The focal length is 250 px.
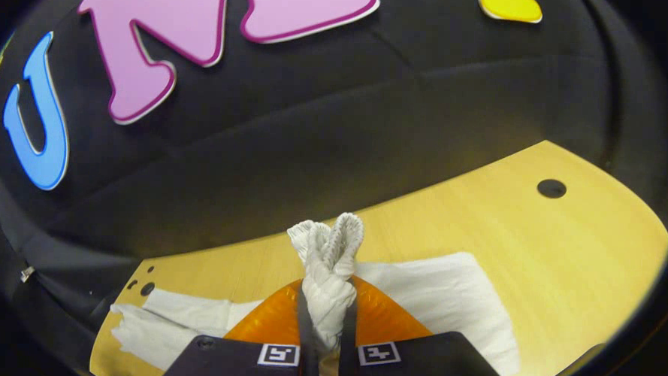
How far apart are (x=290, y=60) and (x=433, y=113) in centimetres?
20.3

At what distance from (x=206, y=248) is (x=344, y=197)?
324 mm

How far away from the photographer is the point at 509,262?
22.8 centimetres

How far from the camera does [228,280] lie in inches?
14.27

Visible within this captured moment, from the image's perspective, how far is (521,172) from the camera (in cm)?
34.6

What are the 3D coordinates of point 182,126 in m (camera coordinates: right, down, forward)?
(-0.196, -0.089, 0.260)

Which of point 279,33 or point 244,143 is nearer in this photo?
point 279,33

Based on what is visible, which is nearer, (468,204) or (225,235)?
(468,204)

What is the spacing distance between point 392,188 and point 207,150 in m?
0.289

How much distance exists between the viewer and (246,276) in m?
0.360

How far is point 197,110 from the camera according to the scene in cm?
25.0

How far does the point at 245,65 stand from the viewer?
22.3 centimetres

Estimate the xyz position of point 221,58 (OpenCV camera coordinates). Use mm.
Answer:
(-125, -164, 211)

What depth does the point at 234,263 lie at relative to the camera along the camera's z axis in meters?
0.396

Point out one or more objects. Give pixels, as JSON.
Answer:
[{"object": "table", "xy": [558, 252]}]

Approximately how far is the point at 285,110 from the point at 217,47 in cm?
12.0

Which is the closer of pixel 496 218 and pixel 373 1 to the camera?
pixel 373 1

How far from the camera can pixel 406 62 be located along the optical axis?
0.802 ft
